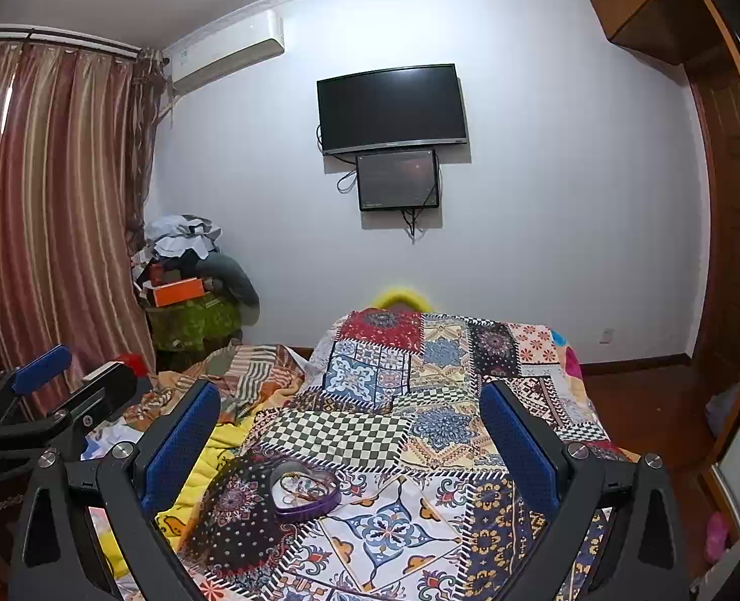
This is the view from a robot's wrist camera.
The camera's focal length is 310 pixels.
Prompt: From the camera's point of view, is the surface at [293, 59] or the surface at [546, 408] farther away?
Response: the surface at [293, 59]

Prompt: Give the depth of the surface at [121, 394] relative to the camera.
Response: 0.11 meters

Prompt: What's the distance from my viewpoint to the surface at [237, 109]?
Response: 1.56 meters

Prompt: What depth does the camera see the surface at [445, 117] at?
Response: 1.31 meters

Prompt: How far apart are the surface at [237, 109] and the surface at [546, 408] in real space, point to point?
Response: 2.11 meters

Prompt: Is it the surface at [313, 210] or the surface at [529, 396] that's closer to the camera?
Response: the surface at [529, 396]

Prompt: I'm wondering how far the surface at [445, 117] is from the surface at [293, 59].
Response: 0.97 meters

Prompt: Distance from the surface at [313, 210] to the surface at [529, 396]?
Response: 1.39 meters

